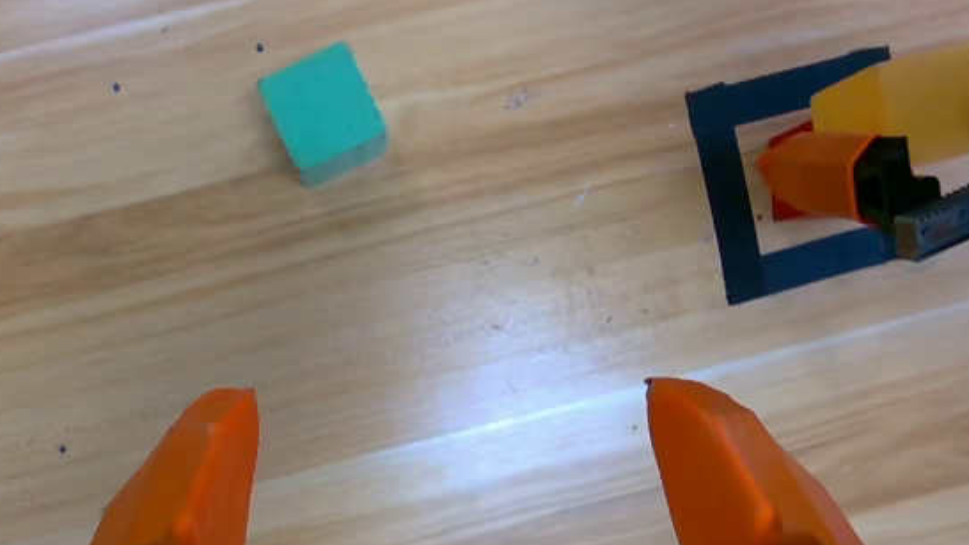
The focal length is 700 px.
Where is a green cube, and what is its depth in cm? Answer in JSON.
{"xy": [322, 109], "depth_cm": 27.9}
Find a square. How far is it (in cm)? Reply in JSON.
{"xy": [733, 206], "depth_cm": 33.3}
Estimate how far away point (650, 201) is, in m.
0.331
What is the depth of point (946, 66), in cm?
25.1
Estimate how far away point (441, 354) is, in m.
0.331
